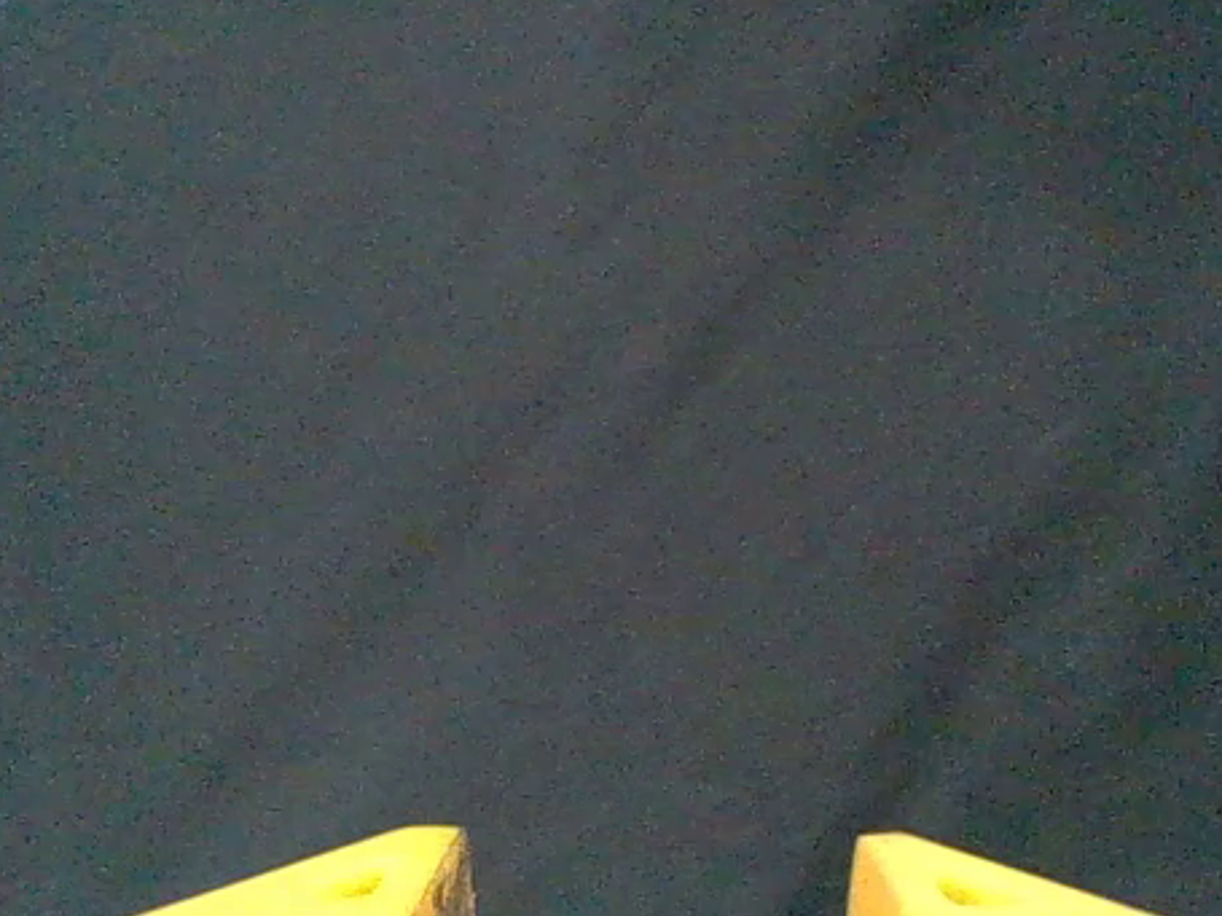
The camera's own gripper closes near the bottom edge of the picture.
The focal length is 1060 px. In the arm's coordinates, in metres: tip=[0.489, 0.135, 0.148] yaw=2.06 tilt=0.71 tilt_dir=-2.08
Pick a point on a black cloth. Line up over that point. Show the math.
Black cloth: pixel (672, 380)
Going straight down, the gripper lands at: (936, 739)
Offset right in the picture: about -0.057 m
Offset up in the picture: about 0.078 m
Picture right, in the arm's axes = (cos(yaw), sin(yaw)) = (cos(2.06), sin(2.06)) = (-0.470, 0.883)
Picture up, in the arm's axes = (-sin(yaw), cos(yaw)) = (-0.883, -0.470)
Move = offset right * picture right + offset up * picture up = -0.057 * (-0.470, 0.883) + 0.078 * (-0.883, -0.470) = (-0.042, -0.087) m
New position = tip + move = (0.489, 0.135) + (-0.042, -0.087) = (0.447, 0.048) m
Length of the move = sqrt((-0.042)^2 + (-0.087)^2) = 0.097 m
Lined up already (within 0.02 m)? 0.097 >= 0.02, so no
